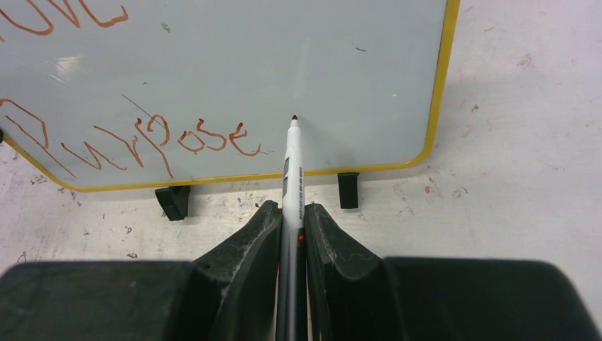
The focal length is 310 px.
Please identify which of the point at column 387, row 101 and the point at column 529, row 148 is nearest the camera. point at column 387, row 101
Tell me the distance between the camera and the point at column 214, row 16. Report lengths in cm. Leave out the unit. 15.0
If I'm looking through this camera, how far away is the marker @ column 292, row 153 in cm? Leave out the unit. 15.8
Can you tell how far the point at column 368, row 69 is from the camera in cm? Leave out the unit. 15.6
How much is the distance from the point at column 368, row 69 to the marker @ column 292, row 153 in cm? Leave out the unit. 5.7
